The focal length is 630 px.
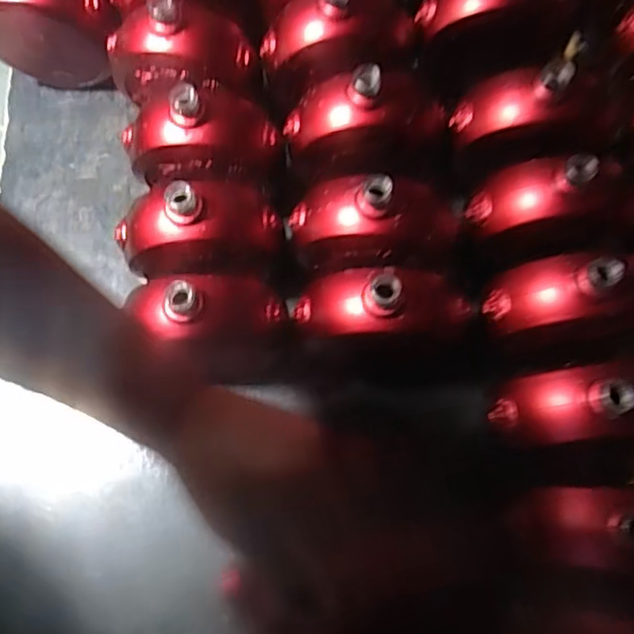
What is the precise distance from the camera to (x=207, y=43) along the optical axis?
1.766 feet

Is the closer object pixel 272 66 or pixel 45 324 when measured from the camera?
pixel 45 324

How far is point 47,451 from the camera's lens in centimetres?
86.6

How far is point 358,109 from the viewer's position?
0.503m

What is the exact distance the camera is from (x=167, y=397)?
0.326 m

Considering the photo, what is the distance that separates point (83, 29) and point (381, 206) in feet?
1.167

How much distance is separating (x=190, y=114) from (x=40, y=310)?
10.19 inches

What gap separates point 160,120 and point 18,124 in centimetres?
25.7

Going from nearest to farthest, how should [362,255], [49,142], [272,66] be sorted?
[362,255], [272,66], [49,142]

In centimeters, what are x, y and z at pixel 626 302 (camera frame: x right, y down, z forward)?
(22.0, -1.1, 44.5)

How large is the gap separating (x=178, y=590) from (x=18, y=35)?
1.767 ft

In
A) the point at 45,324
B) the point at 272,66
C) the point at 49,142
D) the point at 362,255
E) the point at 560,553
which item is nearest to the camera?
the point at 45,324

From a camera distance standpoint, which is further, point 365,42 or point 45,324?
point 365,42

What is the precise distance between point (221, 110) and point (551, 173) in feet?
0.887

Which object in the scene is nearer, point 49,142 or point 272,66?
point 272,66

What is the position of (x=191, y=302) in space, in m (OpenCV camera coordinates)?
(-0.092, -0.010, 0.457)

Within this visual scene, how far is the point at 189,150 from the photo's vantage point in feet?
1.712

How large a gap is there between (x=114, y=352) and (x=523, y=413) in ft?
0.995

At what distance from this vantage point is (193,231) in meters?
0.491

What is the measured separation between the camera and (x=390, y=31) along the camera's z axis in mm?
546

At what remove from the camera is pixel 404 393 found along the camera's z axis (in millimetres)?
575

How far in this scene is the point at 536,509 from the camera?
0.442 m

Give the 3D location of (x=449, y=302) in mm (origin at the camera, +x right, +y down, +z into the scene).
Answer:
(104, -11, 489)
